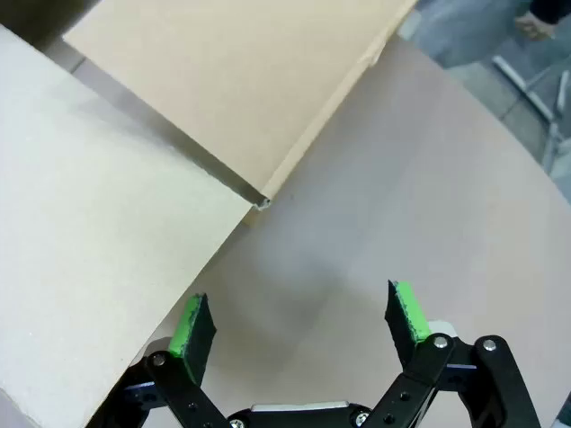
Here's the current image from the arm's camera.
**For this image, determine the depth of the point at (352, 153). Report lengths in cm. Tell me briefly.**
26.7 cm, roughly.

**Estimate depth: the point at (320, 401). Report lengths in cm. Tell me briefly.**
About 23.9 cm from the camera.

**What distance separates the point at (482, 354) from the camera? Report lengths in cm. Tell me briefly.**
8.3 cm from the camera.

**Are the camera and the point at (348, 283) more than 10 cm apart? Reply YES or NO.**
YES

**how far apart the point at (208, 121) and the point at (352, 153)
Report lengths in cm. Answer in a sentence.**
They're about 16.2 cm apart.

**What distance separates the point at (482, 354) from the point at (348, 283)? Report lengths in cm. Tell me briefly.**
About 17.1 cm apart.

